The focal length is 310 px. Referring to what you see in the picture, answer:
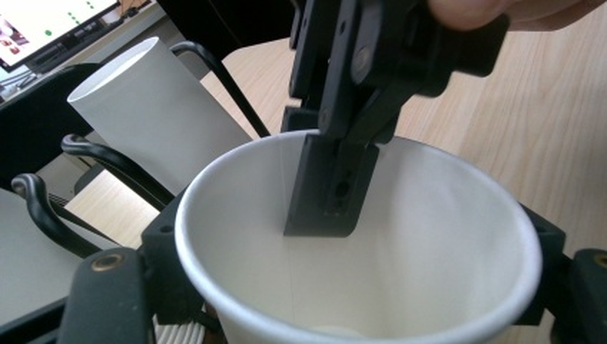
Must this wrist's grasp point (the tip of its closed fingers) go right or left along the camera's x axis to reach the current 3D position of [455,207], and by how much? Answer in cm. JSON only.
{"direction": "right", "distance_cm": 3.1}

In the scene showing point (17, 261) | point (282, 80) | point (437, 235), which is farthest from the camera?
point (282, 80)

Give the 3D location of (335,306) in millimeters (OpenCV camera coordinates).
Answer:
(12, 51, 120)

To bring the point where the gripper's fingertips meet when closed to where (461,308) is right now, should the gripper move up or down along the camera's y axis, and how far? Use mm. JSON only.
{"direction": "down", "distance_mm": 26}

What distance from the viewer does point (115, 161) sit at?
13.3cm

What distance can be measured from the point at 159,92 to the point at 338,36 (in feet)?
0.344

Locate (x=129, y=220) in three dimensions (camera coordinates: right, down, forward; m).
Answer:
(-0.194, 0.053, 0.344)

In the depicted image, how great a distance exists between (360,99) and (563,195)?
151mm

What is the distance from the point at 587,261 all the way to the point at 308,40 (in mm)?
104

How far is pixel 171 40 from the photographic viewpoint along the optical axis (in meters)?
1.549

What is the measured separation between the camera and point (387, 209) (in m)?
0.098

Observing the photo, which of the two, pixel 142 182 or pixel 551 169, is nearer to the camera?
pixel 142 182

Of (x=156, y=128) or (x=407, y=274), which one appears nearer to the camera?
(x=407, y=274)

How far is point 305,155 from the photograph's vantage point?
0.276ft

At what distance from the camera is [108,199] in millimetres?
403

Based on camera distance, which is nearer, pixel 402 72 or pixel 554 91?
pixel 402 72

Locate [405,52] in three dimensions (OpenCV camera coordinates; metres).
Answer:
(0.022, -0.026, 0.066)

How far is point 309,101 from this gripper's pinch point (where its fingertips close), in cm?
4.0

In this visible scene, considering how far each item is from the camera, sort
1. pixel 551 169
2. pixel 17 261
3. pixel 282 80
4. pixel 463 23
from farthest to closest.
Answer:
pixel 282 80 → pixel 551 169 → pixel 17 261 → pixel 463 23

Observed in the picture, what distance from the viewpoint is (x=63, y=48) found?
4.849ft

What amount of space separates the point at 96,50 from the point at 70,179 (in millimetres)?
565

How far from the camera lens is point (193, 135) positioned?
6.43 inches

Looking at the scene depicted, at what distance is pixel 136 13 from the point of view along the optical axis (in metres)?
1.448

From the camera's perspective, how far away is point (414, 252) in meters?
0.094

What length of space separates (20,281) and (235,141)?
11.2 centimetres

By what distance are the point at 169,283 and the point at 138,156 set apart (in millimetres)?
108

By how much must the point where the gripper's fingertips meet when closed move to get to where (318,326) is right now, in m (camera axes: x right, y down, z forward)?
(-0.004, 0.054, 0.011)
